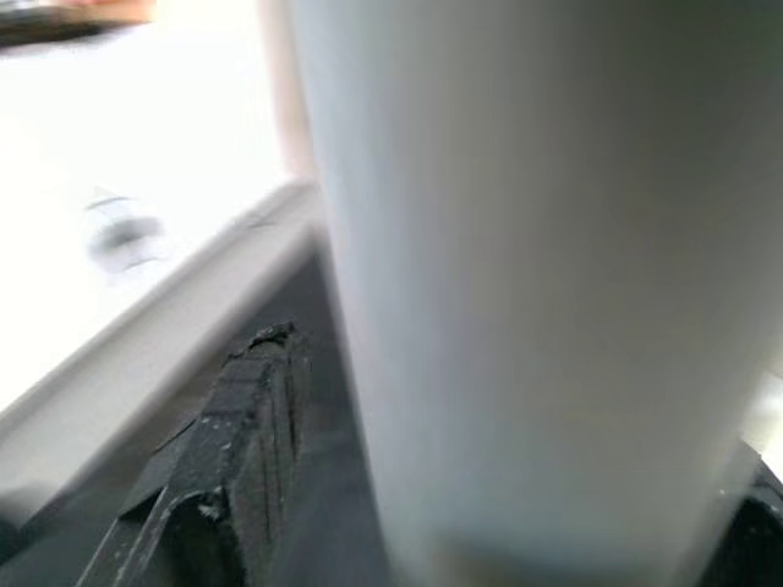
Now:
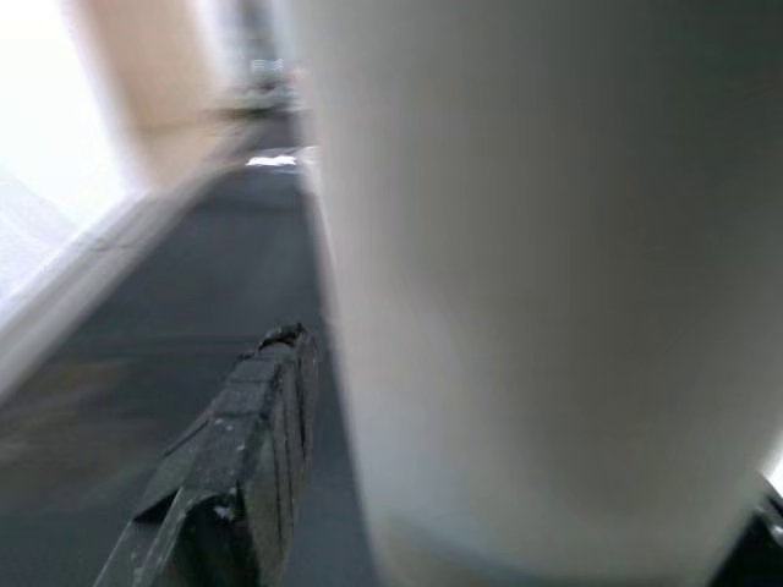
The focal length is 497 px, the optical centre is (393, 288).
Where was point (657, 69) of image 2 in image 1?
out of view
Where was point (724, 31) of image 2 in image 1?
out of view
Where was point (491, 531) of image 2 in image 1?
out of view
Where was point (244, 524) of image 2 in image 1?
on the gripper
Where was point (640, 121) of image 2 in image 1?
out of view
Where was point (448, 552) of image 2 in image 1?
out of view
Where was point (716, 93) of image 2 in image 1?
out of view
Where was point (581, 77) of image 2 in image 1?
out of view
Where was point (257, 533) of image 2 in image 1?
on the gripper
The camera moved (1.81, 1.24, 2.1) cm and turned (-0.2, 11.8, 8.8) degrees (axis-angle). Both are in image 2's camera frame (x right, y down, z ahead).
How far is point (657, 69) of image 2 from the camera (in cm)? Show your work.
In image 1: out of view, so can't triangulate
Depth by eye ≈ 4.1 cm
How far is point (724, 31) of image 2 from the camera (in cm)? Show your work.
In image 1: out of view, so can't triangulate
Depth by eye ≈ 4.0 cm
